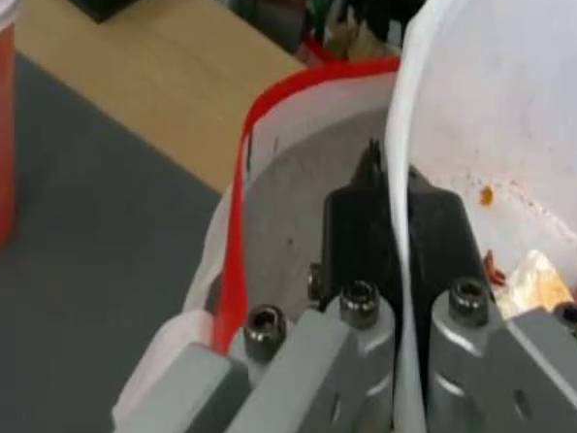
From the surface at x=418, y=295 to the surface at x=49, y=393 it is 35.9 cm.
The distance from the camera to the surface at x=532, y=416 comes out to 7.2 cm.
From where the picture was taken, the surface at x=298, y=116 is about 20.4 cm away.
The surface at x=348, y=40 sits 179.4 cm from the camera.
As the crow flies, the surface at x=480, y=413 to the surface at x=532, y=416 is 1.7 cm.
The difference in camera distance, the surface at x=99, y=218 minus the surface at x=480, y=413, is 37.5 cm.
